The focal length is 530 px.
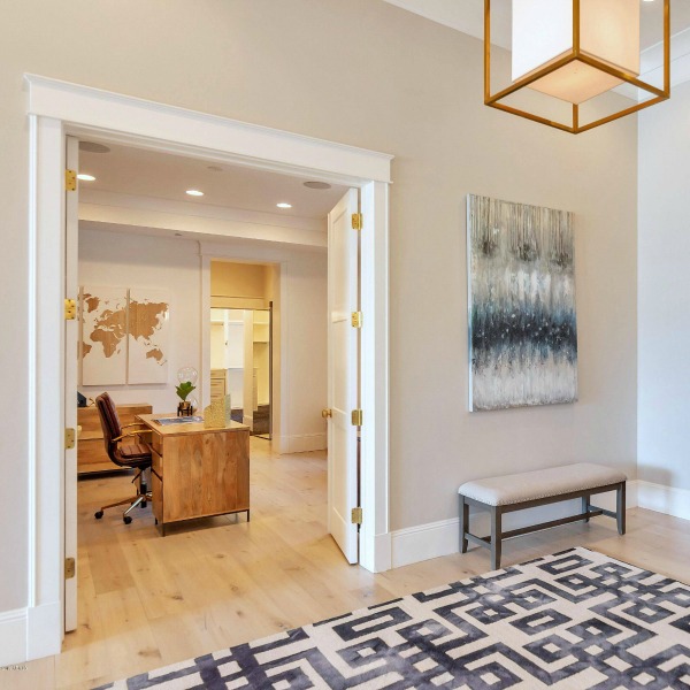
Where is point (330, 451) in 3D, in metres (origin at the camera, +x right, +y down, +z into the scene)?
(-0.10, 0.76, 3.78)

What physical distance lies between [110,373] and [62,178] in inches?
164

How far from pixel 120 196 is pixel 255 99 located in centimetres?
336

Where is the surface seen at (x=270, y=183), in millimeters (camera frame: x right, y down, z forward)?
(-721, -1570, 5129)

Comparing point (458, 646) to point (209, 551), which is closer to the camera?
point (458, 646)

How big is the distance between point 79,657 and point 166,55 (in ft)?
9.29

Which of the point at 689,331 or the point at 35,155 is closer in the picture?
the point at 35,155

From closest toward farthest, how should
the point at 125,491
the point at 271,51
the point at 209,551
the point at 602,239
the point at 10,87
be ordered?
the point at 10,87, the point at 271,51, the point at 209,551, the point at 602,239, the point at 125,491

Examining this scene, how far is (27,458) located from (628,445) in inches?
173

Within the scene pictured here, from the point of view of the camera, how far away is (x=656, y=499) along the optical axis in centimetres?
441

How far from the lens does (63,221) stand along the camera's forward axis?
2412mm

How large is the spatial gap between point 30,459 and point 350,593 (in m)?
1.75

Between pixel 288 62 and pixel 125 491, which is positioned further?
pixel 125 491

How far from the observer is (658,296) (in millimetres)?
4406

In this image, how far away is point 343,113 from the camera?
3.13 m

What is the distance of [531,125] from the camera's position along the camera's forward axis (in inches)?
153

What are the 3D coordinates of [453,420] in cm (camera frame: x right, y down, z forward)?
(72, 50, 352)

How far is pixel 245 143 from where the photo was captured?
278 cm

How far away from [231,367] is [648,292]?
25.8ft

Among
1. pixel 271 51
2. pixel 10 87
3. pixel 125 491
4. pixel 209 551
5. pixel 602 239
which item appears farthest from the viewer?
pixel 125 491

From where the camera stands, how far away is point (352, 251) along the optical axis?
3311mm

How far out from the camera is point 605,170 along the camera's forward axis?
4348 mm

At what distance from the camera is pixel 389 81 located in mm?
3289
